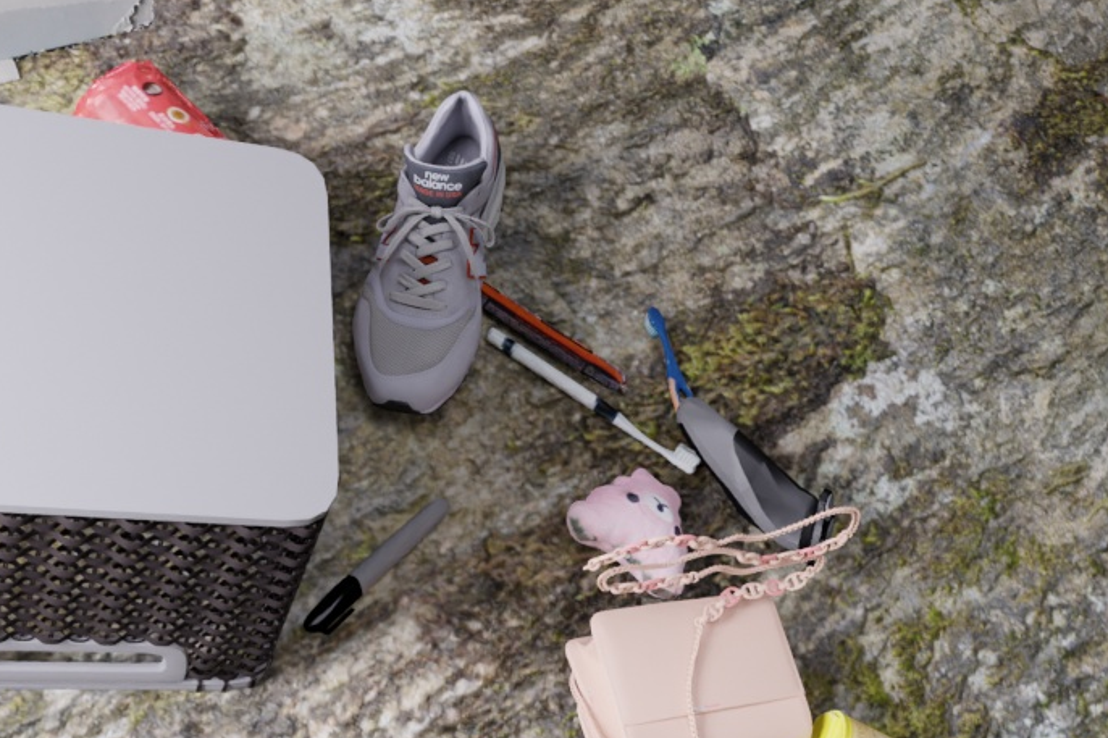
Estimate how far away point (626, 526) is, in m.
1.034
